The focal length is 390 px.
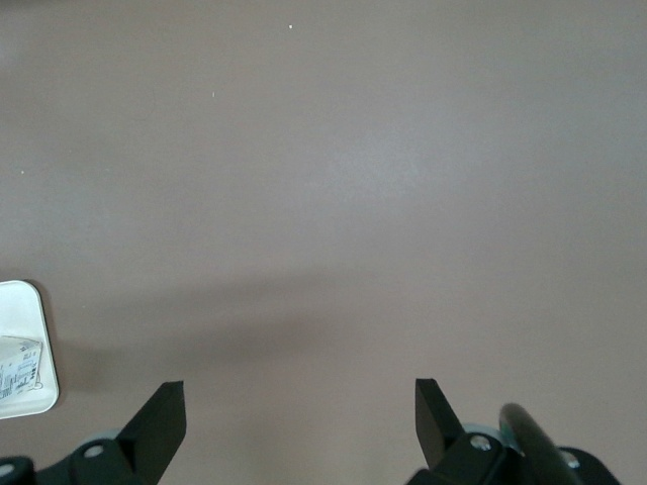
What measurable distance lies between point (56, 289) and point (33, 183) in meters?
0.17

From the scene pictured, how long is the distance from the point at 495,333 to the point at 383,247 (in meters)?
0.23

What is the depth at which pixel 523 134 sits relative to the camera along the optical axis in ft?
1.96

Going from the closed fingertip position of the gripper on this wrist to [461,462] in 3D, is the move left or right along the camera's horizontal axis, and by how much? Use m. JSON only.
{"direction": "right", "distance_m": 0.045}

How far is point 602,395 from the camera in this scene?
636mm

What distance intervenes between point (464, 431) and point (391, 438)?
0.60 metres

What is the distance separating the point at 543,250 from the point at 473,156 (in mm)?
186

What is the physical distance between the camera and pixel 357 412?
64.2 centimetres

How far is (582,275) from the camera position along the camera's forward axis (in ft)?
2.03

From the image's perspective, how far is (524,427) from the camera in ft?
0.56

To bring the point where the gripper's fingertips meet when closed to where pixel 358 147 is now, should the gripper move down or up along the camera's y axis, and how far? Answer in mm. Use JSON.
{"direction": "up", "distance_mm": 209}

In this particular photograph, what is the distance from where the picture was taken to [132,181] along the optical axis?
2.003ft

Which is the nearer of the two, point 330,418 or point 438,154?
point 438,154

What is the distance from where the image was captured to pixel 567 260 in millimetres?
616

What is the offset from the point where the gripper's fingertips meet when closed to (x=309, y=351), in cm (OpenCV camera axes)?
(-1.5, 11.4, 46.9)

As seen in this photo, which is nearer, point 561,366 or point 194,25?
point 194,25

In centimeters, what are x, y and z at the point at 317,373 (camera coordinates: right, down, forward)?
(-1.3, 21.1, 63.7)

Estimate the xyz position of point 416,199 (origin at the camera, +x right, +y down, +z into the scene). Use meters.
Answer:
(0.140, -0.069, 0.609)

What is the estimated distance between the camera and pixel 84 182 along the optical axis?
611mm

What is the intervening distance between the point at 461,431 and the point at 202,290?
56.3cm

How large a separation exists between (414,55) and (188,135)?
0.37 metres

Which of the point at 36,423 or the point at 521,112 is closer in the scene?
the point at 521,112

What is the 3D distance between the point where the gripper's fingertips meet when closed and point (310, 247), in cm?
45.7

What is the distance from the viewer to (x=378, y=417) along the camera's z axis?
2.109ft

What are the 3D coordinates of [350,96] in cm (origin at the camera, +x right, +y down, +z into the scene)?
(3.7, -22.5, 59.5)
